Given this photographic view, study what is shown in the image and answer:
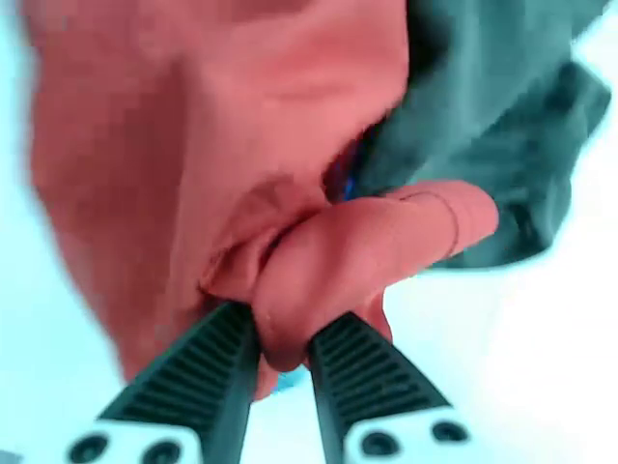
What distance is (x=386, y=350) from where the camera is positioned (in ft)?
0.321

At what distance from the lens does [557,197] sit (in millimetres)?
194

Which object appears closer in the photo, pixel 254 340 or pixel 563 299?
pixel 254 340

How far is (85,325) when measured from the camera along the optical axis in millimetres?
273

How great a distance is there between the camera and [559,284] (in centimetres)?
22.7

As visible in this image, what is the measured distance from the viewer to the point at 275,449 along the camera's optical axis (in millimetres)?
274

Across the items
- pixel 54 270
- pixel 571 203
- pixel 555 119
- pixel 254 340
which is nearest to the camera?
pixel 254 340

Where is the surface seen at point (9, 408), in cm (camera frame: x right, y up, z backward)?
(-19.9, -11.8, -28.9)

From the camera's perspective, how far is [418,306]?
0.241 meters

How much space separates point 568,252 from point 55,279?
0.290 metres

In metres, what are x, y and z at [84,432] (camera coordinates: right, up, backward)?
(-0.037, -0.034, -0.073)

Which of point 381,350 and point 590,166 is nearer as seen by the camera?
point 381,350

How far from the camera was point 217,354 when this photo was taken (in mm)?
98

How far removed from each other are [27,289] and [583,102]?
0.314m

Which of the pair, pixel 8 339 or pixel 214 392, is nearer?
pixel 214 392

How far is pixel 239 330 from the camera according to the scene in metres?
0.108

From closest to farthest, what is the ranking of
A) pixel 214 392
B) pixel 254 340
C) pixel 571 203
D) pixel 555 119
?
pixel 214 392 < pixel 254 340 < pixel 555 119 < pixel 571 203

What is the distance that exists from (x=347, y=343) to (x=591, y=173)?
179mm

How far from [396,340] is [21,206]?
231 mm

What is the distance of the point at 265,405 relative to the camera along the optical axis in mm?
266

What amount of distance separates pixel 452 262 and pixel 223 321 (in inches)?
5.94

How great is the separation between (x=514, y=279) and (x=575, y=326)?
0.041 m

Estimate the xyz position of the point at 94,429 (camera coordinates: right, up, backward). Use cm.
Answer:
(-3.6, -3.3, -7.4)
